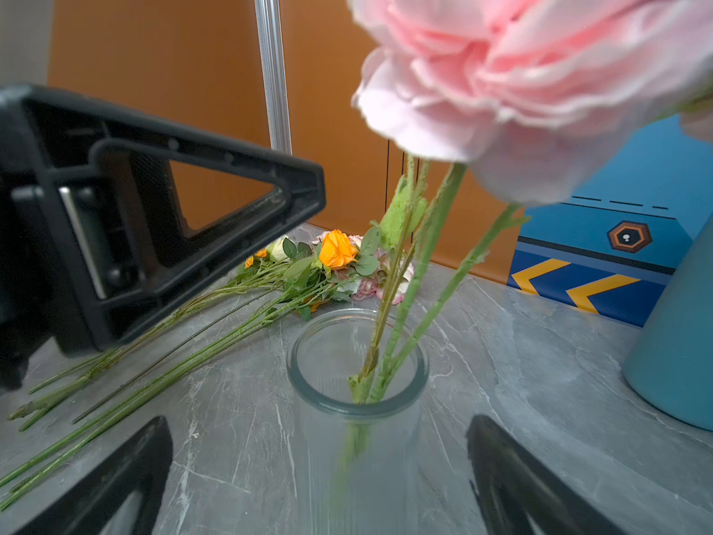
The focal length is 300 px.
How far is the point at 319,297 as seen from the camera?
1.601 feet

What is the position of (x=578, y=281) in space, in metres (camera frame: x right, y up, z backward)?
(0.365, -0.021, -0.554)

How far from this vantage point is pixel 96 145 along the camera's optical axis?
6.5 cm

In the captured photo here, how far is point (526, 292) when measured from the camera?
1.979 feet

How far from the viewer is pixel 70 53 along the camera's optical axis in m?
0.444

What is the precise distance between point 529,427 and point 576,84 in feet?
1.226

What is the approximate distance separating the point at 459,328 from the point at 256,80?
0.722m

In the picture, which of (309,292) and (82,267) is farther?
(309,292)

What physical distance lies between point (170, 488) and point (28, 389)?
0.906ft

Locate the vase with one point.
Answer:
[403, 445]

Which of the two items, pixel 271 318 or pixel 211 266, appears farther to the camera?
pixel 271 318

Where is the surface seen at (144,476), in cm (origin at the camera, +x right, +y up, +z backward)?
(-5.8, -5.3, -7.6)

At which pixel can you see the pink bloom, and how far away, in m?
(549, 84), 0.056 m

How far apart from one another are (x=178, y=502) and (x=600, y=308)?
2.106ft

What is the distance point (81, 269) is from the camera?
0.069 m

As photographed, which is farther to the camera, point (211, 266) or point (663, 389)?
point (663, 389)

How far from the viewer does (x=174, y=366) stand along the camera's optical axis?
379 mm

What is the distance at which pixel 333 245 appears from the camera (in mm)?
466

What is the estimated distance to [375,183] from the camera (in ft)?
2.354
